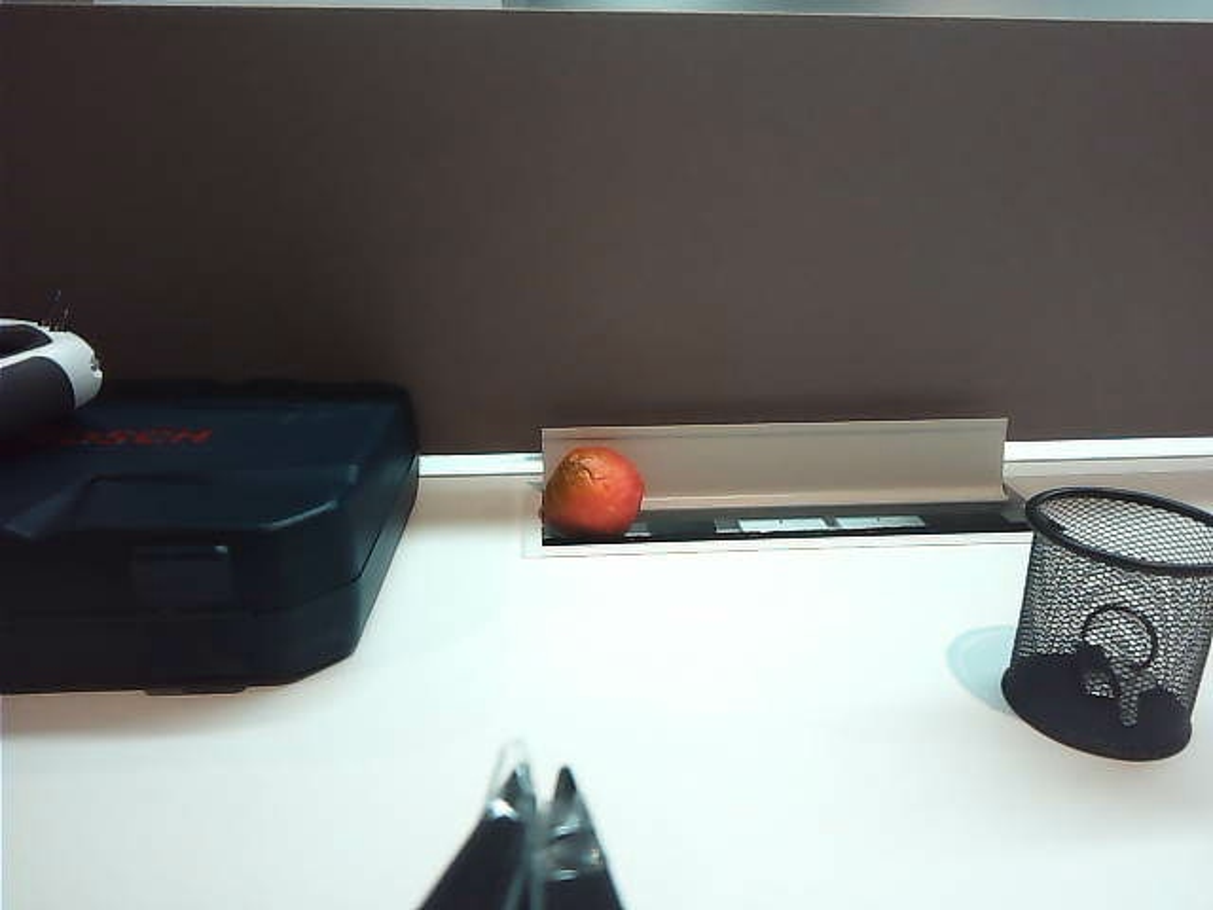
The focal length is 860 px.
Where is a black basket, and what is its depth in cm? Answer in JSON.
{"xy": [1113, 634], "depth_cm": 37.7}
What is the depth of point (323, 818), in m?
0.36
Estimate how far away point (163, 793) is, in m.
0.37
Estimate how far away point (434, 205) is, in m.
0.62
